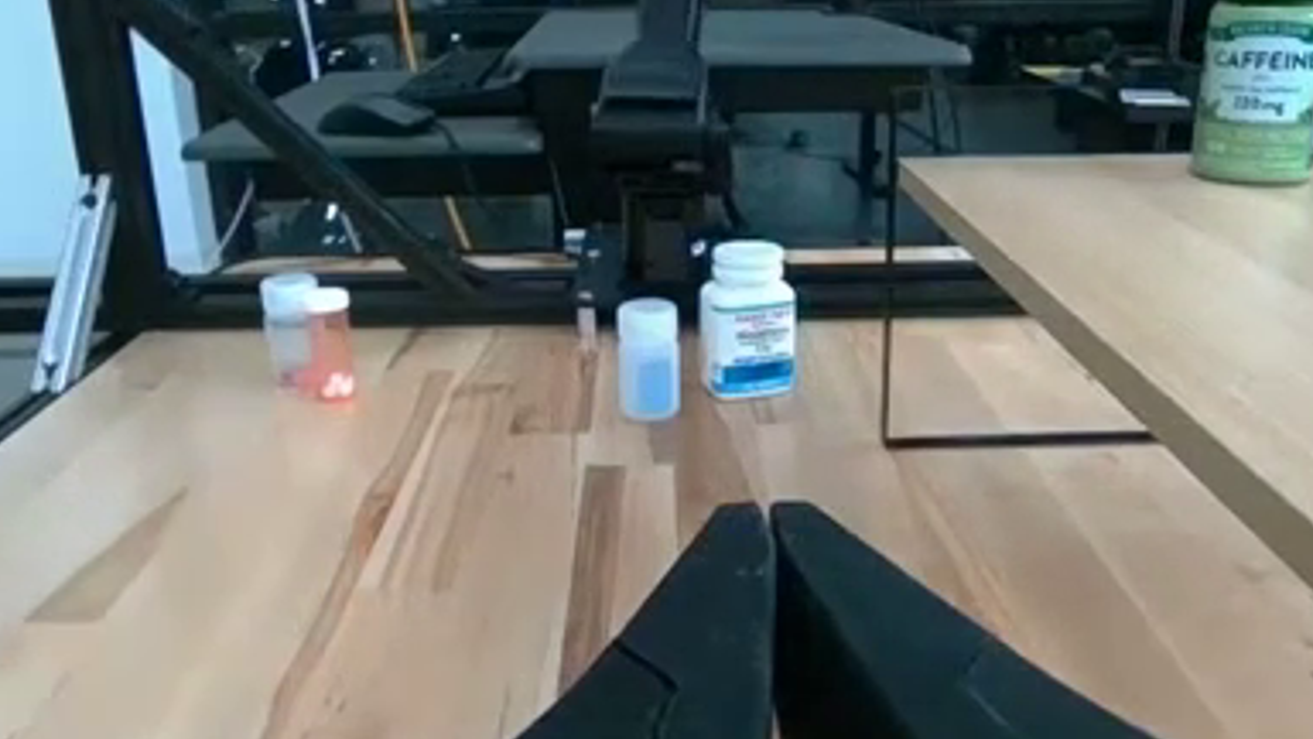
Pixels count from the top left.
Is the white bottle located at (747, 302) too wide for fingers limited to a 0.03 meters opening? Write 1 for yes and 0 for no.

1

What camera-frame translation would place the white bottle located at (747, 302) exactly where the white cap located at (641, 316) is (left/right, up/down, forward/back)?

0.057 meters to the left, 0.008 meters down, 0.017 meters back

